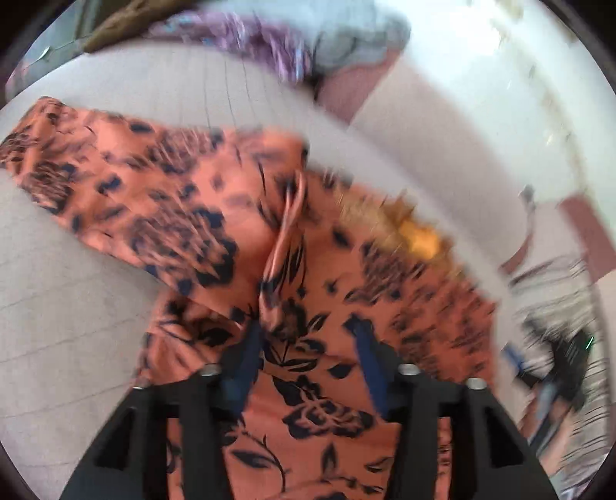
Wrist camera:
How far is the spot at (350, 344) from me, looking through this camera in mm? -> Approximately 167 mm
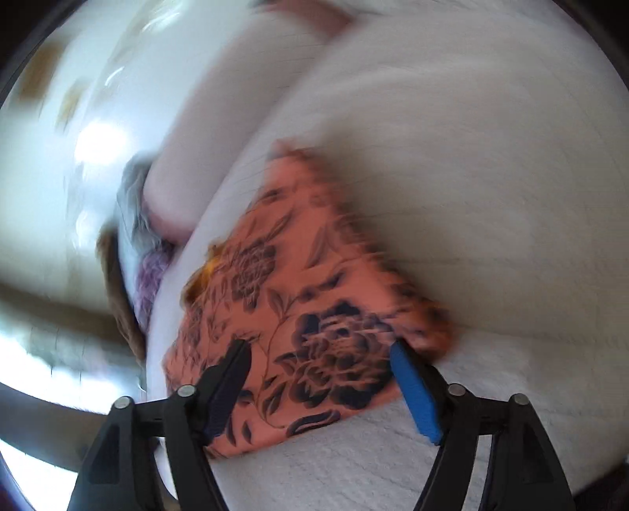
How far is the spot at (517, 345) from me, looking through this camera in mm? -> Approximately 81 mm
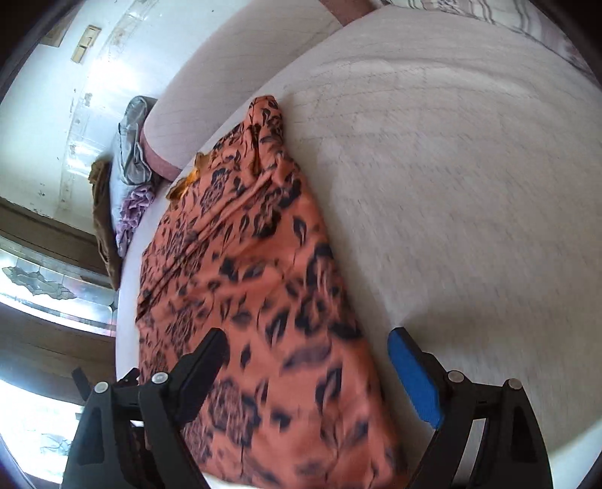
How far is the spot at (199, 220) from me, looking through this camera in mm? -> Approximately 283 mm
